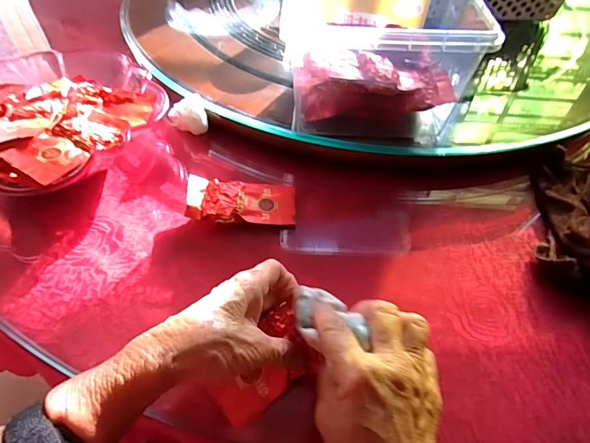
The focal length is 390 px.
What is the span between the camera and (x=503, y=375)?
316 mm

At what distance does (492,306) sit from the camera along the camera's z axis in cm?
35.6

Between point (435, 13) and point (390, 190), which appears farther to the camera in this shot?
point (390, 190)

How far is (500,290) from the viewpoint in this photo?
36.7 centimetres

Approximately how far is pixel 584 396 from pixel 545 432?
49 millimetres

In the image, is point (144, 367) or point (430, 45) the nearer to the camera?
point (144, 367)

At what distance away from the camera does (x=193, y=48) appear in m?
0.54

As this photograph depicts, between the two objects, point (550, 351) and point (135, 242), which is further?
point (135, 242)

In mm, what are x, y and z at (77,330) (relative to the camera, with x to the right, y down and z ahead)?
(-188, 94, 335)

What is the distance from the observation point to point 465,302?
35.9cm

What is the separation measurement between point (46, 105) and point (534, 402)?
543mm

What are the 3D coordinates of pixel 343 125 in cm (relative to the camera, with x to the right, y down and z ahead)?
(5.4, -10.8, 43.7)

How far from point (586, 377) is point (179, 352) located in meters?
0.32

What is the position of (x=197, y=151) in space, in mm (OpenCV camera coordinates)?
(-128, -92, 510)

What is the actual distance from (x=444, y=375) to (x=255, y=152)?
1.125 ft

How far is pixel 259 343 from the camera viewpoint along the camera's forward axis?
258 mm

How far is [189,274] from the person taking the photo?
1.236ft

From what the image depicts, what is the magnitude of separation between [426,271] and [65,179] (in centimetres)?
35.4

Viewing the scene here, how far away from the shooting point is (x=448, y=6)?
0.43 metres

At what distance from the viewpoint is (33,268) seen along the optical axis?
36.8 cm

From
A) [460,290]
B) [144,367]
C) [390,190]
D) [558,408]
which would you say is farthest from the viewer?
[390,190]

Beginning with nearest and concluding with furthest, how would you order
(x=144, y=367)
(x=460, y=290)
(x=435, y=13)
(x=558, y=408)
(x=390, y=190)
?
(x=144, y=367)
(x=558, y=408)
(x=460, y=290)
(x=435, y=13)
(x=390, y=190)

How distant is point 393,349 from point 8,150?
380 mm
